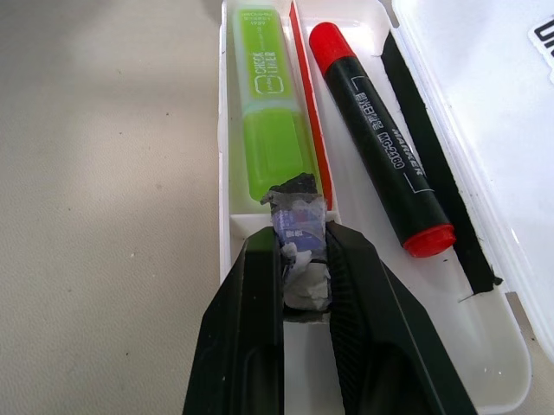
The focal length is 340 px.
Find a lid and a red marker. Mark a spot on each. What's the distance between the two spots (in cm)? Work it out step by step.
Lid: pixel (479, 56), depth: about 13.1 cm
Red marker: pixel (424, 229), depth: about 11.4 cm
Offset across the image: about 7.2 cm
Depth offset = 13.1 - 11.4 = 1.7 cm
Total distance = sqrt(offset across the image^2 + depth offset^2) = sqrt(7.2^2 + 1.7^2) = 7.4 cm
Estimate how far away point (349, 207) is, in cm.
13.8
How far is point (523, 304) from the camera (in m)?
0.107
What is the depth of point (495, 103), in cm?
12.4
